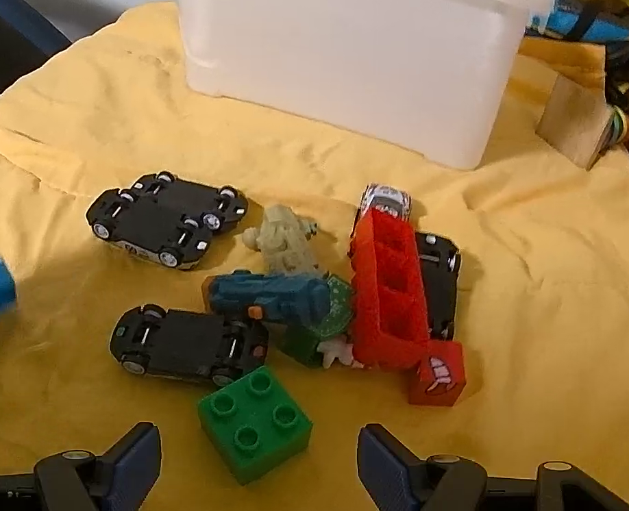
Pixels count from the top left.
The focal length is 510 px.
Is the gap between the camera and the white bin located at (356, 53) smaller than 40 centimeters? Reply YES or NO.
YES
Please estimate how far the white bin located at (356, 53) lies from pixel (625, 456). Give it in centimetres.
27.5 centimeters
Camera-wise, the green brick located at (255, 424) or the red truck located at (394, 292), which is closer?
The green brick
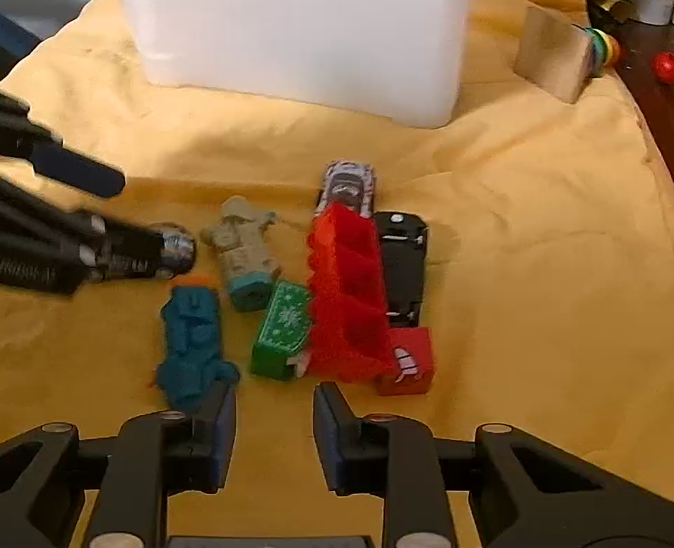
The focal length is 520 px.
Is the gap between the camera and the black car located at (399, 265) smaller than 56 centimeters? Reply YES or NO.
YES
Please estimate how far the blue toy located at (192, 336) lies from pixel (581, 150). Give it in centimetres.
25.5 centimeters
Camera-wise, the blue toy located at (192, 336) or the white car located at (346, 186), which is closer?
The blue toy
